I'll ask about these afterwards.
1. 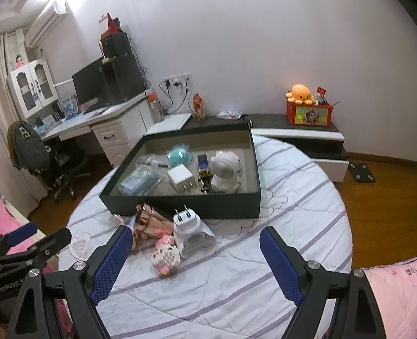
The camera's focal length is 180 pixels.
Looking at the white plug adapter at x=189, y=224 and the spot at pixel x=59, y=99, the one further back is the spot at pixel x=59, y=99.
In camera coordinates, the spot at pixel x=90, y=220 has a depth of 30.5 centimetres.
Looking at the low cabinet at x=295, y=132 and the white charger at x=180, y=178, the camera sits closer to the white charger.
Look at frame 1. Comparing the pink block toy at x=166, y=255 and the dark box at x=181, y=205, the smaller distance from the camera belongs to the pink block toy.
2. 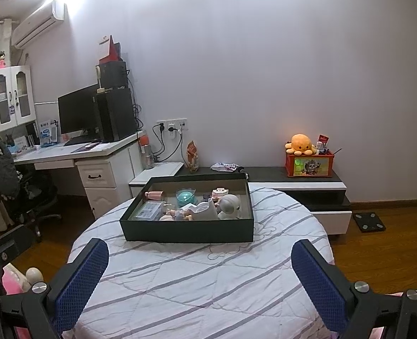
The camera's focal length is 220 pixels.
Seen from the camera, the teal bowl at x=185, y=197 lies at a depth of 55.3 centimetres.
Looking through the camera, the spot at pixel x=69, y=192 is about 218.6 centimetres away.
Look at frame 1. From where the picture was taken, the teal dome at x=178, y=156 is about 38.7 centimetres away.
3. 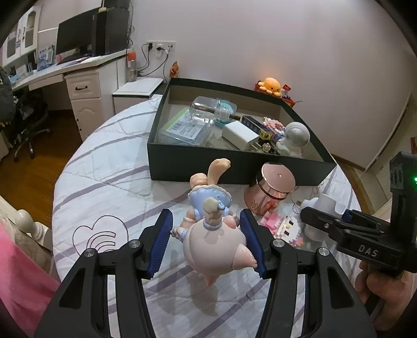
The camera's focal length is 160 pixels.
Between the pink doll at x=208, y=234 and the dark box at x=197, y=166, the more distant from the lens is the dark box.
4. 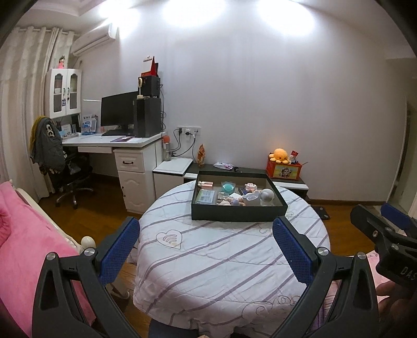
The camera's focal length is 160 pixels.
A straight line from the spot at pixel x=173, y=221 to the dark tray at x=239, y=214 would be 18.2 centimetres long.
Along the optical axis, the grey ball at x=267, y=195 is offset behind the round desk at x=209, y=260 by 15.6 centimetres.
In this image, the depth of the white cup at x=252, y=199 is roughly 45.3 centimetres.
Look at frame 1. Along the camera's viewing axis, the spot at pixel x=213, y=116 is 145.6 centimetres out.
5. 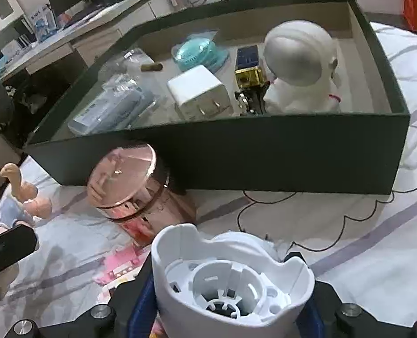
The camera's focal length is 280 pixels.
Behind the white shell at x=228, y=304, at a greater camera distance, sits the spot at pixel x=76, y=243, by 9.0 centimetres.
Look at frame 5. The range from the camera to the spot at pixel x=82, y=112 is 25.1 centimetres.
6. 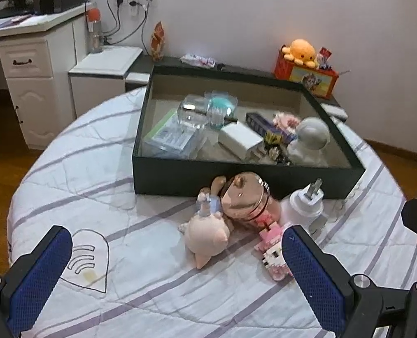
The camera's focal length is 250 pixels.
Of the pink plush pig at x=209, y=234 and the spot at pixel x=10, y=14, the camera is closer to the pink plush pig at x=209, y=234.
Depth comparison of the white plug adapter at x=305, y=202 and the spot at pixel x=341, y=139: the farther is the spot at pixel x=341, y=139.
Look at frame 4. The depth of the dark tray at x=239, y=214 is 42.1 centimetres.
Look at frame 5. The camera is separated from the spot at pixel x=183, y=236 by 9.3 centimetres.
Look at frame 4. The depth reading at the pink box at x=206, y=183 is 56.1 centimetres.
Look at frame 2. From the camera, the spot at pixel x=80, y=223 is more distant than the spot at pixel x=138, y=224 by 132.6 centimetres.
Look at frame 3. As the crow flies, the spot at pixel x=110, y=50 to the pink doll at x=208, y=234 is 126.6 centimetres.
